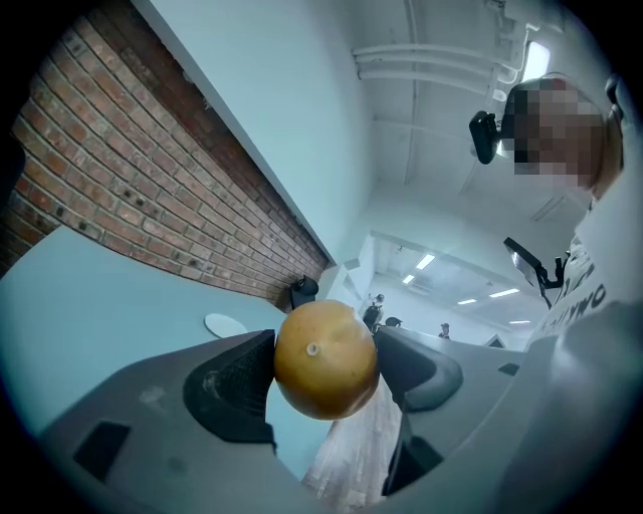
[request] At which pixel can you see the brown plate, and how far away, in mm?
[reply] not in view
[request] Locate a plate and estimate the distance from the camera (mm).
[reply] (227, 326), 432 millimeters
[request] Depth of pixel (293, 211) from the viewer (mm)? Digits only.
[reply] 1043
